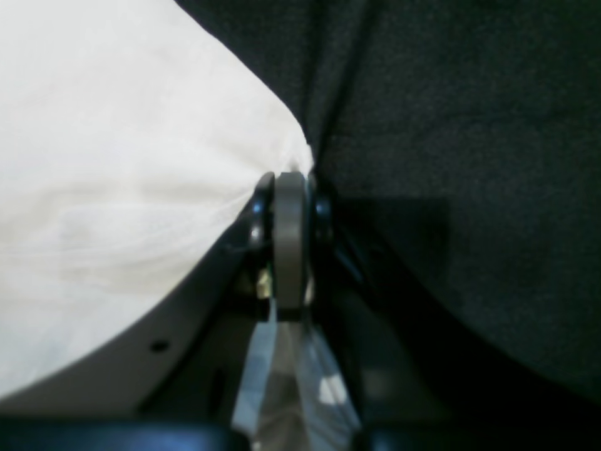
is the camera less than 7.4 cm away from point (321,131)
no
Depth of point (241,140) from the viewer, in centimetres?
11.8 cm
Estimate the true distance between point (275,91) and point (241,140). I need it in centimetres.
2.0 cm
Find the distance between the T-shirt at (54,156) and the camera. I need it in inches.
4.9 in
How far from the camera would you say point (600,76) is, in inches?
4.1 in
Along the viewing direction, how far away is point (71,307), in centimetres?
13.3 cm
